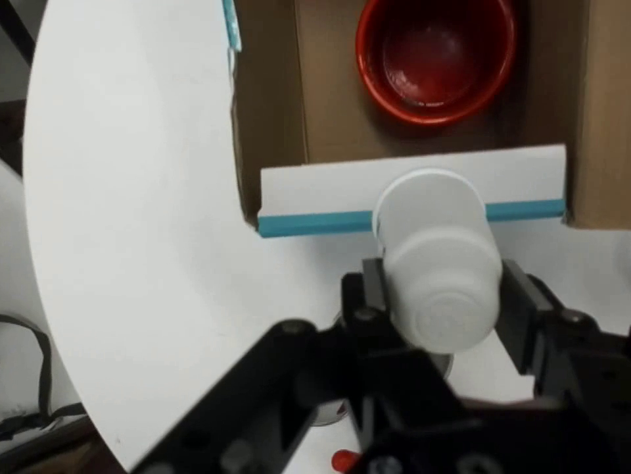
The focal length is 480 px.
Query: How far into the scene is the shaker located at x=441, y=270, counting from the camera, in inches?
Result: 5.5 inches
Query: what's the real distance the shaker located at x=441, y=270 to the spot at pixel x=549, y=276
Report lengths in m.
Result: 0.284 metres
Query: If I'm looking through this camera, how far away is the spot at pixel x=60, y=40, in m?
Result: 0.413 metres
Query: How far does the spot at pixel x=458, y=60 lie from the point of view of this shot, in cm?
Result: 34.2 centimetres
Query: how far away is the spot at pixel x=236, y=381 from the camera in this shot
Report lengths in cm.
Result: 10.0 centimetres
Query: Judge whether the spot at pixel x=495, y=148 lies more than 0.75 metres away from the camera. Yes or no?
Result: no
